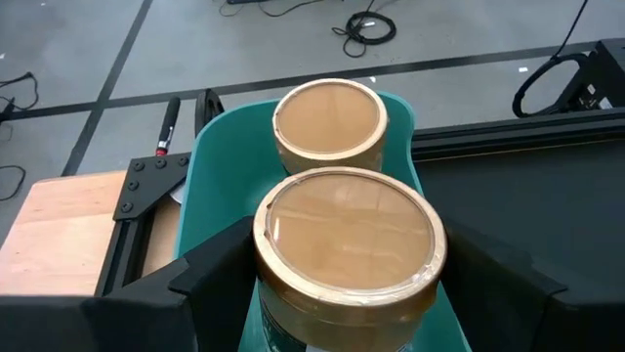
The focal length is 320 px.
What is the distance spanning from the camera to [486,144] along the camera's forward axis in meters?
0.270

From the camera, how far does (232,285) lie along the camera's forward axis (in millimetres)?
79

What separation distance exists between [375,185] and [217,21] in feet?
7.566

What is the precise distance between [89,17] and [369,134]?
9.614 ft

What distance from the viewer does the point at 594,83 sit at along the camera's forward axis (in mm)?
765

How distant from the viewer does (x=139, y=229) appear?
249 millimetres

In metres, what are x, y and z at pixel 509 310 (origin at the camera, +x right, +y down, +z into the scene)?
(0.042, 0.028, 0.067)

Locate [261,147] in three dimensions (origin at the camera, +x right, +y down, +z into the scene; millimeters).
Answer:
(-41, -25, 242)

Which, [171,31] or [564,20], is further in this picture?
[171,31]

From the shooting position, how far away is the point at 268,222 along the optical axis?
92 mm

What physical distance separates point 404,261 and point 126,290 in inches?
2.55

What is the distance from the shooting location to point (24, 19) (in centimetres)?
234.8

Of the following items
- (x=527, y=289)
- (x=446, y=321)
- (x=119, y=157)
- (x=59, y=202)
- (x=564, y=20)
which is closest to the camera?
(x=527, y=289)

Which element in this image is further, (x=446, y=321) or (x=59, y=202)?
(x=59, y=202)

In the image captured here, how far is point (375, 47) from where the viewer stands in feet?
5.663

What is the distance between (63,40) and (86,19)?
0.832 feet

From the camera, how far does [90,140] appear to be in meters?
1.577
